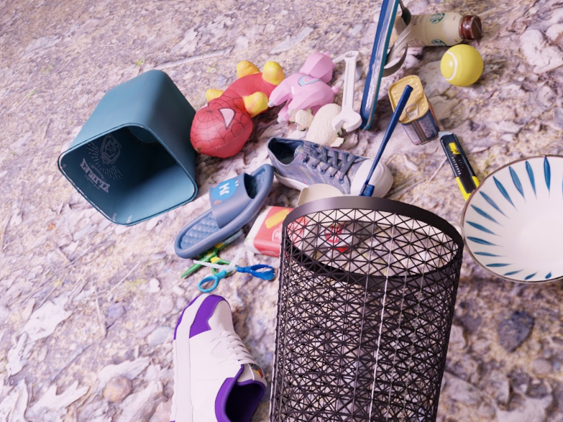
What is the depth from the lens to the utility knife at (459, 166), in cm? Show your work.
Edge pixels: (440, 132), (469, 195)
Real span parallel to the image plane ≈ 9.9 cm
Apparent span = √((469 - 440)² + (195 - 132)²) = 69 px
Focal length ≈ 660 px
Distance from the camera = focal length × real span / apparent span = 660 × 9.9 / 69 = 94.7 cm
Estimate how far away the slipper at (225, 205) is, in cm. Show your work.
Edge pixels: (175, 252), (272, 166)
Real span parallel to the image plane ≈ 20.8 cm
Apparent span = √((272 - 175)² + (252 - 166)²) = 130 px
Distance from the camera = focal length × real span / apparent span = 660 × 20.8 / 130 = 105.6 cm
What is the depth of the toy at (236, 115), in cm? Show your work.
Edge pixels: (269, 61), (209, 156)
Real span parallel to the image plane ≈ 20.6 cm
Apparent span = √((269 - 209)² + (156 - 61)²) = 112 px
Distance from the camera = focal length × real span / apparent span = 660 × 20.6 / 112 = 121.4 cm
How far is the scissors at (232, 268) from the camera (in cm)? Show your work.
Edge pixels: (197, 285), (274, 270)
Real span parallel to the image plane ≈ 11.7 cm
Apparent span = √((274 - 197)² + (285 - 270)²) = 78 px
Distance from the camera = focal length × real span / apparent span = 660 × 11.7 / 78 = 99.0 cm
